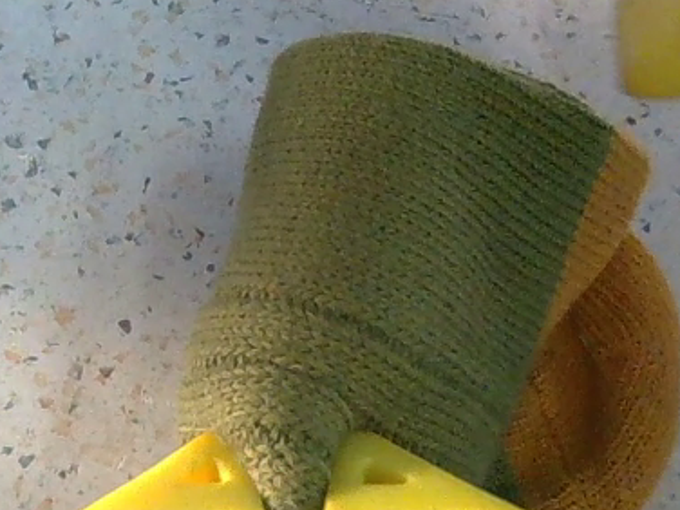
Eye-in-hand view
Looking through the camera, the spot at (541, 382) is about 12.3 centimeters away.
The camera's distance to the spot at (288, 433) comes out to 8.1 centimeters.
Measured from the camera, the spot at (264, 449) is 8.0 centimeters away.
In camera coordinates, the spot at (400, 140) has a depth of 9.6 centimeters.
